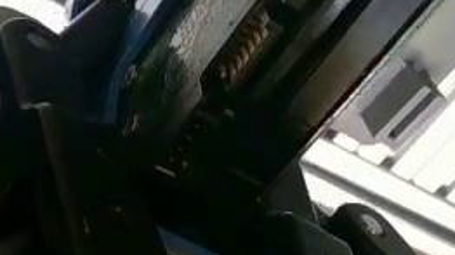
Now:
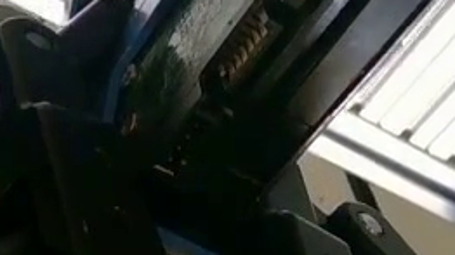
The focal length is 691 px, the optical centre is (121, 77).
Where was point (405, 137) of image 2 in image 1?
[441, 195]
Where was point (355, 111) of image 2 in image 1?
[385, 167]
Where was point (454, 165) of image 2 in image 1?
out of view
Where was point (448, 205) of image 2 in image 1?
out of view
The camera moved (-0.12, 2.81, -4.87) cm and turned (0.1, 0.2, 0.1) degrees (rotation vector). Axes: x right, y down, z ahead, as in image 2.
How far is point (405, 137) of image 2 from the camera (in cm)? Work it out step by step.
Same point in image 1: (441, 195)
Lens distortion: small
Without the rotation = (441, 195) rotated by (-0.1, -0.2, -0.1) degrees = (438, 195)
Disparity in y = 195 - 137 = 58 px
Pixels from centre = 195 - 77 = 118 px
Depth = (focal length * move down - pixels from centre * move ahead) / disparity = (691 * 2.81 - 118 * (-4.87)) / 58 = (1941.71 - (-574.66)) / 58 = 2516.37 / 58 = 43.4 cm
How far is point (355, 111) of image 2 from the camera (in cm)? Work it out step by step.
Same point in image 1: (385, 167)
Lens distortion: small
Without the rotation = (385, 167) rotated by (-0.1, -0.2, -0.1) degrees = (382, 168)
Disparity in y = 168 - 111 = 57 px
Pixels from centre = 168 - 77 = 91 px
Depth = (focal length * move down - pixels from centre * move ahead) / disparity = (691 * 2.81 - 91 * (-4.87)) / 57 = (1941.71 - (-443.17)) / 57 = 2384.88 / 57 = 41.8 cm
